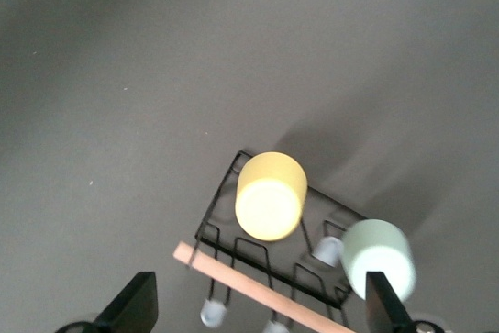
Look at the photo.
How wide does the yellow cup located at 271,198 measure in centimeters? 6.0 cm
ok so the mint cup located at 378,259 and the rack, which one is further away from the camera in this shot The rack
